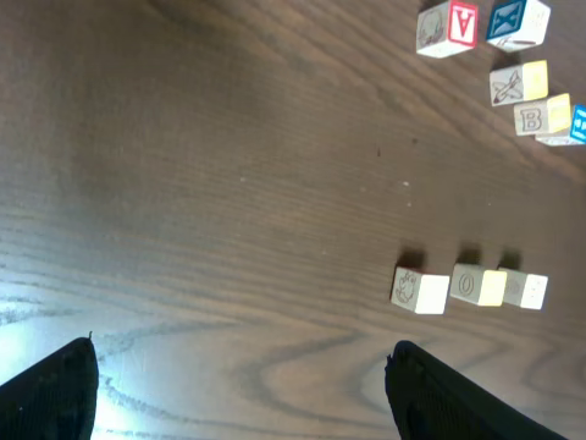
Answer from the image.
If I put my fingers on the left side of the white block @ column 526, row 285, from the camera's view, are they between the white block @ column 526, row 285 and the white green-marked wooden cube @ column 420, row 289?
yes
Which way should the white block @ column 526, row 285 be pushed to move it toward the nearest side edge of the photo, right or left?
right
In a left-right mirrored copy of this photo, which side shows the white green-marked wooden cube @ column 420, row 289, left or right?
left
